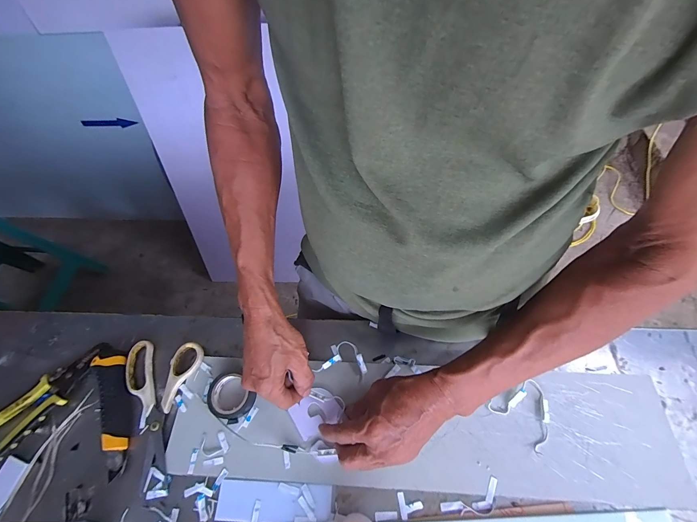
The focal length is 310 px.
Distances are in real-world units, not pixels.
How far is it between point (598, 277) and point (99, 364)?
60.1 cm

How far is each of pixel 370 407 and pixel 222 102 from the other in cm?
36.0

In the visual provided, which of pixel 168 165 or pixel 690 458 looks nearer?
pixel 690 458

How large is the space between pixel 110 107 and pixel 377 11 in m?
1.417

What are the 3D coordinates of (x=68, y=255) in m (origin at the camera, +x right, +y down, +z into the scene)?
(-1.289, -0.027, 1.422)

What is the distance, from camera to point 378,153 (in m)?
0.228

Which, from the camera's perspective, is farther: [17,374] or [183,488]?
[17,374]

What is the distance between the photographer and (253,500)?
359mm

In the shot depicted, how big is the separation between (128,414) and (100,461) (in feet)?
0.188

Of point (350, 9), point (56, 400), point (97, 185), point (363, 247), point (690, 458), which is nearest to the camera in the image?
point (350, 9)

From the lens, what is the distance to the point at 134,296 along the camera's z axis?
131.7cm

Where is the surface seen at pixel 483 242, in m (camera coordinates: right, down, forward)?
(0.103, -0.015, 0.237)

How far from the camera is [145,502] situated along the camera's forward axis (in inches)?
14.39

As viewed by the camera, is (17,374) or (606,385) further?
(17,374)

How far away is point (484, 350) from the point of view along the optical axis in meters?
0.320

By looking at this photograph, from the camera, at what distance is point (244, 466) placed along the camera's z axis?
1.232 ft

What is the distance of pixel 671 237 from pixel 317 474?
40.8cm

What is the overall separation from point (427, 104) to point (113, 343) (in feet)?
1.740

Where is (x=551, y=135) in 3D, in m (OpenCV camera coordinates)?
(0.119, -0.074, 0.181)

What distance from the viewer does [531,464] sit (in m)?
0.360

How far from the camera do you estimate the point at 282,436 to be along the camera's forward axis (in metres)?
0.388

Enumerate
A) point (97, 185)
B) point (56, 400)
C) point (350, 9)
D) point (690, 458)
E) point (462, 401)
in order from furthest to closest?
1. point (97, 185)
2. point (56, 400)
3. point (690, 458)
4. point (462, 401)
5. point (350, 9)

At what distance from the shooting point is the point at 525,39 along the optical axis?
5.71 inches
